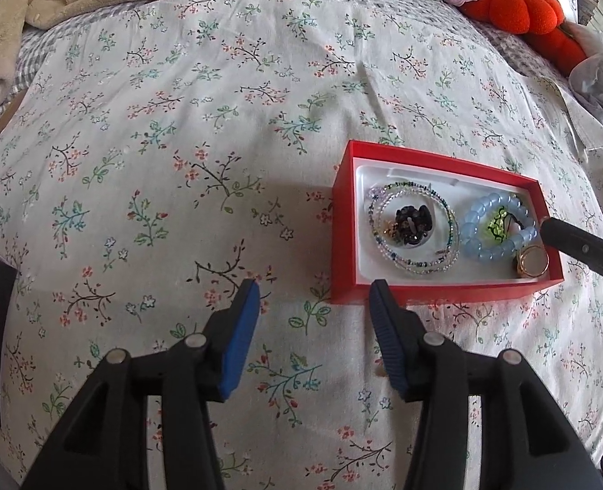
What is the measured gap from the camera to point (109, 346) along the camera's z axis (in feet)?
0.490

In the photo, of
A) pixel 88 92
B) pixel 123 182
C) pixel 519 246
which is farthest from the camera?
pixel 88 92

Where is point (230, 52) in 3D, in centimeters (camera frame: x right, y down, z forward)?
(-9.3, -23.9, 28.3)

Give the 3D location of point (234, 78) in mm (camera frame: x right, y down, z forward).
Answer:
(-78, -185, 267)

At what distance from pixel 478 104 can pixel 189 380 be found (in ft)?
1.439

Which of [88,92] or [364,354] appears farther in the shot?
[88,92]

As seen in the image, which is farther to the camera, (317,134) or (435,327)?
(317,134)

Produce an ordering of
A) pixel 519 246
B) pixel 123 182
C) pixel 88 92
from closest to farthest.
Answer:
pixel 519 246 → pixel 123 182 → pixel 88 92

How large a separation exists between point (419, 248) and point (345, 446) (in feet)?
0.463

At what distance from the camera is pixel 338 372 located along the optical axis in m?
0.170

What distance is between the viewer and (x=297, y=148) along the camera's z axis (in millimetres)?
215

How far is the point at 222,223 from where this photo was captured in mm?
190

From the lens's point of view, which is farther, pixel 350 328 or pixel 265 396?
pixel 350 328

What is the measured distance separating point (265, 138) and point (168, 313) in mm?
157

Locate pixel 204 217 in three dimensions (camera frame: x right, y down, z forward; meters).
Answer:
(-0.070, -0.019, 0.191)

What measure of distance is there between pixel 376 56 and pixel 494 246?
11.25 inches

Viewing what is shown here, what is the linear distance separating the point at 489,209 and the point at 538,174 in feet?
0.609

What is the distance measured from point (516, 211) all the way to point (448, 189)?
0.217ft

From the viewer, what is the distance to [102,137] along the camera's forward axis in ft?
0.670

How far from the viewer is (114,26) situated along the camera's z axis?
24.9 centimetres

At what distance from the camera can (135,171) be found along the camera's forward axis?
0.650 feet

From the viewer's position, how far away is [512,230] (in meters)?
0.165

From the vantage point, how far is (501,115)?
0.303 m
